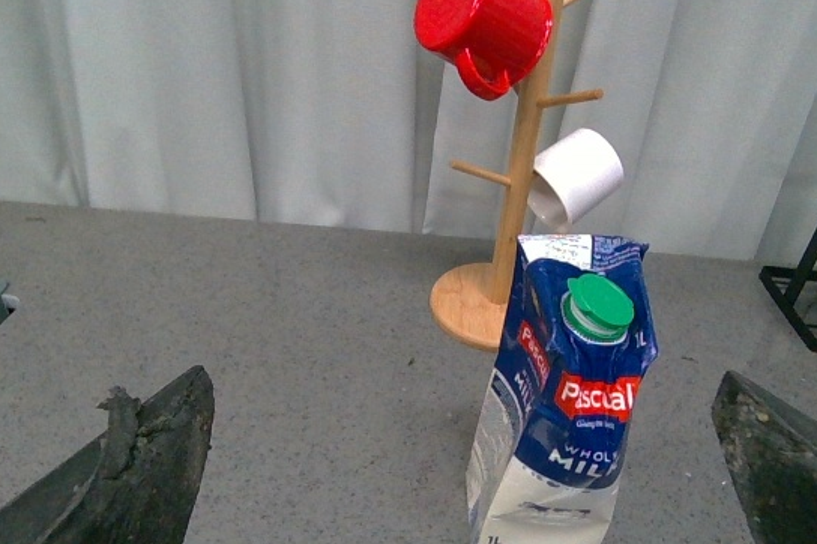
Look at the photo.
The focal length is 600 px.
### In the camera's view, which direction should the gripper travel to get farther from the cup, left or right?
Left

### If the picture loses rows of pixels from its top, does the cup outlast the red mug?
Yes

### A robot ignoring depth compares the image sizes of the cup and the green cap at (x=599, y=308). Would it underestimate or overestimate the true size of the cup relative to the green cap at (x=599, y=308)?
Underestimate

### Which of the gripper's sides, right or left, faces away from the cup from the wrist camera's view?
Left

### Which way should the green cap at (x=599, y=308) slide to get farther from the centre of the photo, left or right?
Right

